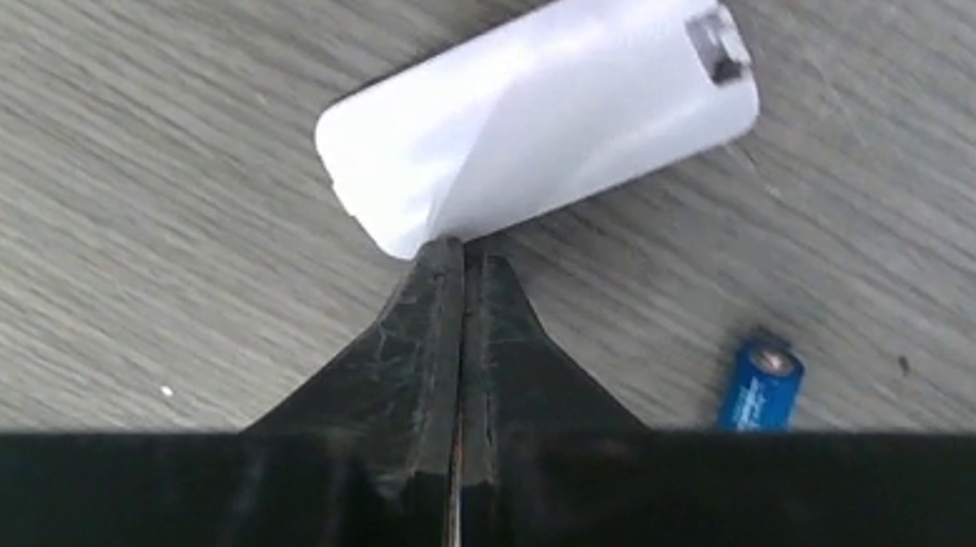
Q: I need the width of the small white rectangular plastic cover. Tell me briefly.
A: The physical width of the small white rectangular plastic cover comes out to 2.6 cm.
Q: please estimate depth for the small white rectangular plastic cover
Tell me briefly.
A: The distance between the lens and the small white rectangular plastic cover is 12.7 cm.
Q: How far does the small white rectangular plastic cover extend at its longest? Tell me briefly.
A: Along its longest axis, the small white rectangular plastic cover measures 6.0 cm.
